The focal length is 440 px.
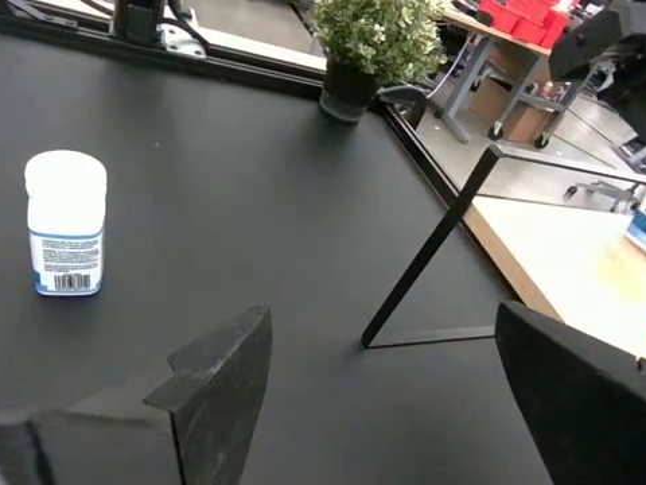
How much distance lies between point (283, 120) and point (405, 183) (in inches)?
7.04

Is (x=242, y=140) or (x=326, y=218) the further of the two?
(x=242, y=140)

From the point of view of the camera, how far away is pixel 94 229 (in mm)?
262

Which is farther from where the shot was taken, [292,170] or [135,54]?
[135,54]

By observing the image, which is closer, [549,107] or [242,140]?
[242,140]

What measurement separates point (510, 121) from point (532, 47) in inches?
31.31

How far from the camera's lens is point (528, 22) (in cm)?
267.4

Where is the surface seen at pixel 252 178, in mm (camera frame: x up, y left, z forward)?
(66, 72, 453)

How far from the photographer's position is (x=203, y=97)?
1.784 ft

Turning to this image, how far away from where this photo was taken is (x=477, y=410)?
1.083ft

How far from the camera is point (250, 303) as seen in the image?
33.4cm

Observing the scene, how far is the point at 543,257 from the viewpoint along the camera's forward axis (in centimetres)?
23.0

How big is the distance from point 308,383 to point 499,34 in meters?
2.974

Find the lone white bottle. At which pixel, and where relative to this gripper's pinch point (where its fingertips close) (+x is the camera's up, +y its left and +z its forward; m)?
[65, 222], offset (0.030, 0.160, 0.141)

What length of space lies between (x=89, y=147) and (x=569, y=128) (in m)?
4.610

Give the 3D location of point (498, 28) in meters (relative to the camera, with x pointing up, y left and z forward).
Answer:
(1.353, -1.116, 2.704)

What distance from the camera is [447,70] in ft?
11.265

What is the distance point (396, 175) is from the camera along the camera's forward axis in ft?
1.860
